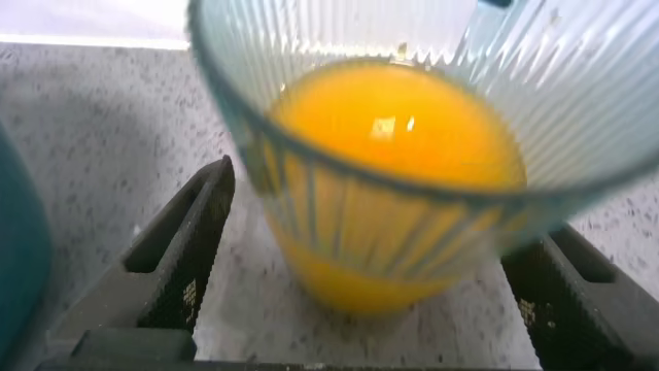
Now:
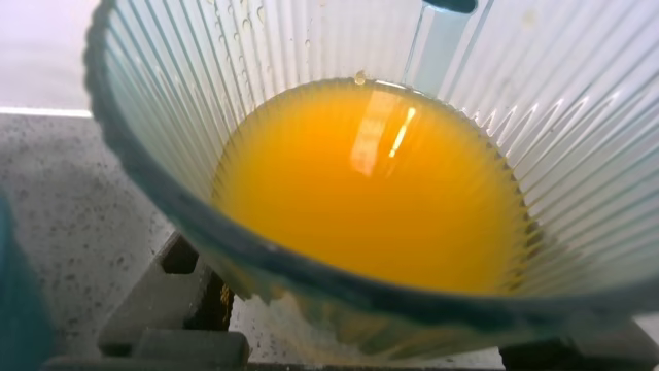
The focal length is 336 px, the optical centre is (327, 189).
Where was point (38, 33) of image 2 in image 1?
out of view
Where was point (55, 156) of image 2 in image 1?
[51, 82]
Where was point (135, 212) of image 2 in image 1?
[138, 137]
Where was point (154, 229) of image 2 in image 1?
[159, 152]
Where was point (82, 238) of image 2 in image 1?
[83, 161]
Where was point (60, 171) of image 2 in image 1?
[57, 97]
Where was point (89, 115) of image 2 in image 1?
[86, 43]
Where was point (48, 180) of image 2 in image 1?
[45, 106]
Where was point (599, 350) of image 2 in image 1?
on the gripper
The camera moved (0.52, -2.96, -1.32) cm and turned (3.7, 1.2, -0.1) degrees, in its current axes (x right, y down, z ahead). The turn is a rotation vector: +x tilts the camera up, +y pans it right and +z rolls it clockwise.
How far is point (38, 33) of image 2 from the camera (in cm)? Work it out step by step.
Match in image 1: out of view, so can't triangulate
Depth ≈ 18.9 cm
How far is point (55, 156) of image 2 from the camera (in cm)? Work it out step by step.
Match in image 1: (51, 82)
Lens distortion: small
With the camera's turn undone = (51, 82) rotated by (-3.7, -1.2, 0.1) degrees = (44, 103)
Disparity in y = 103 - 156 = -53 px
Pixels from centre = 103 - 189 = -86 px
Depth = (focal length × move down - pixels from centre × move ahead) / disparity = (336 × (-2.96) - (-86) × (-1.32)) / (-53) = (-994.56 - 113.52) / (-53) = -1108.08 / (-53) = 20.9 cm
